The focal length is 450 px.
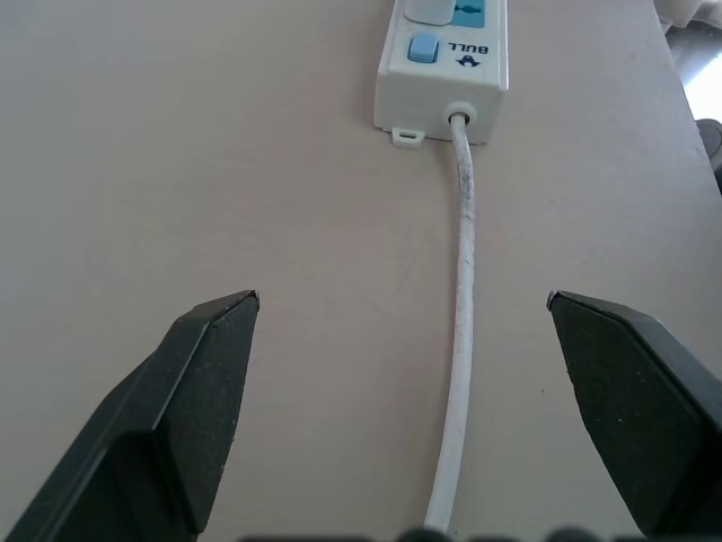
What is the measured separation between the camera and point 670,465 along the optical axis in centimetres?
6.1

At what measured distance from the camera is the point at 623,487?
71 mm

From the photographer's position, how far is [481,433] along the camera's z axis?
0.477 ft

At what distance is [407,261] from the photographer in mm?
178

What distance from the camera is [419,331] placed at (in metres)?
0.163

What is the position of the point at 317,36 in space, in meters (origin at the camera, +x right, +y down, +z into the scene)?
(-0.026, -0.137, 0.256)

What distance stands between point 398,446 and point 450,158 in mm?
130

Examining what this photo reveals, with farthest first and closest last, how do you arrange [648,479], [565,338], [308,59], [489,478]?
[308,59] > [489,478] > [565,338] > [648,479]

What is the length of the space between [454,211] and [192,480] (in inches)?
5.94

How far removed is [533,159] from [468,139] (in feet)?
0.115

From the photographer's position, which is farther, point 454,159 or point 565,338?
point 454,159

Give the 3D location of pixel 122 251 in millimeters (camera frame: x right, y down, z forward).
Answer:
(-96, -9, 176)

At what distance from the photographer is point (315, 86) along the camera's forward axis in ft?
0.763

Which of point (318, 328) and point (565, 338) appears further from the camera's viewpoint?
point (318, 328)

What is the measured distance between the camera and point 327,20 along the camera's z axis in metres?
0.264

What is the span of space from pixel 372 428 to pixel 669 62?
0.283 meters

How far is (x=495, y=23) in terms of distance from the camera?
0.207 m
